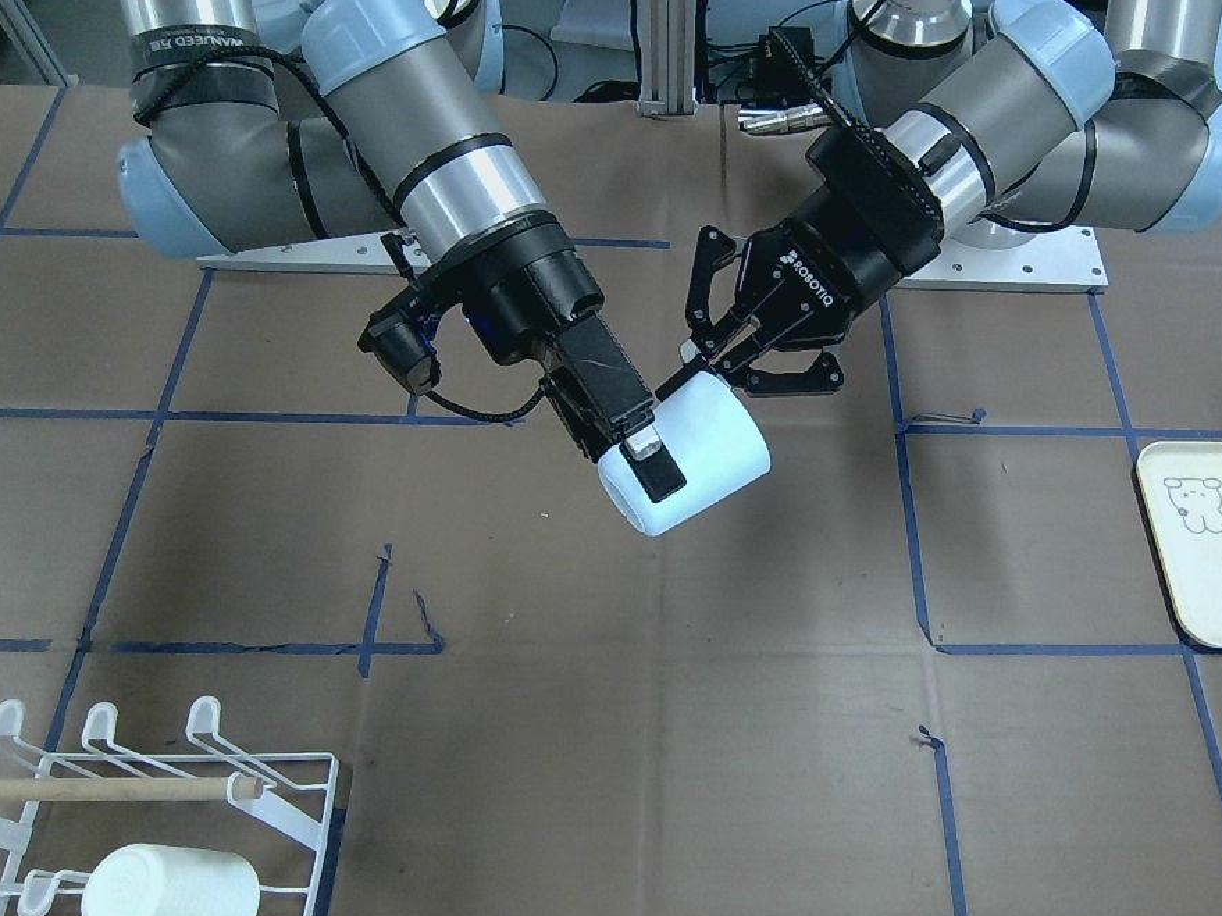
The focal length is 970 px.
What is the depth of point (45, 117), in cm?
115.1
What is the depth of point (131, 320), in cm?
100.2
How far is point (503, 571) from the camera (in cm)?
88.6
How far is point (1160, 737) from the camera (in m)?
0.834
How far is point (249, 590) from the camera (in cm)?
86.5
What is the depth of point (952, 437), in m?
0.982
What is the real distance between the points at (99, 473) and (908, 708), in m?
0.779
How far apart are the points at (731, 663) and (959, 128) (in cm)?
48.0
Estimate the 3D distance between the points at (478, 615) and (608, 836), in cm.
22.6
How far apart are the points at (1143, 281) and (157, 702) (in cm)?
107.5
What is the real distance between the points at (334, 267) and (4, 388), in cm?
33.3
